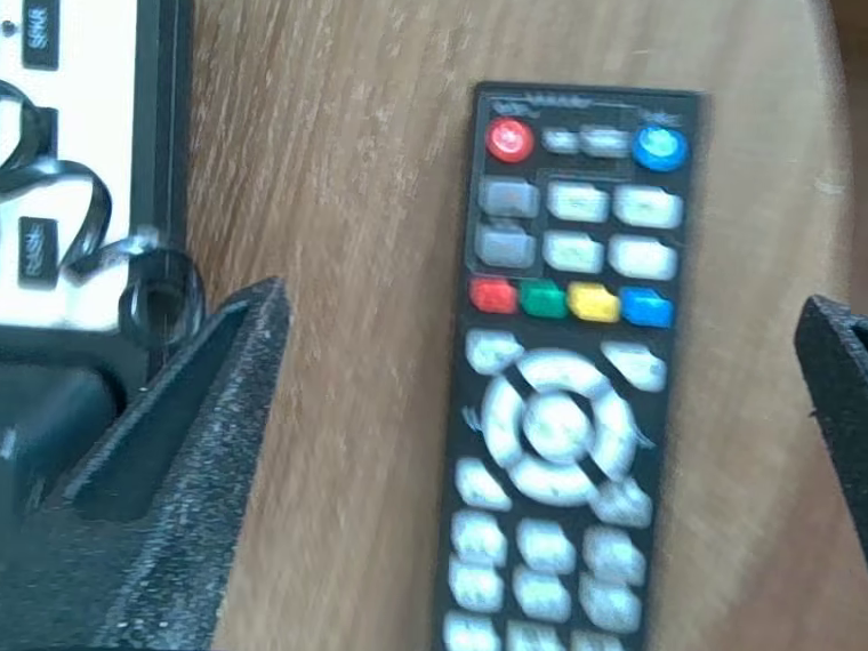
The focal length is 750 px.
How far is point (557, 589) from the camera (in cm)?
17.1
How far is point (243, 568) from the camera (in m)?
0.203
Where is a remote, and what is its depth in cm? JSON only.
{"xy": [579, 176], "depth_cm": 16.3}
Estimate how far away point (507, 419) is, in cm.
17.0
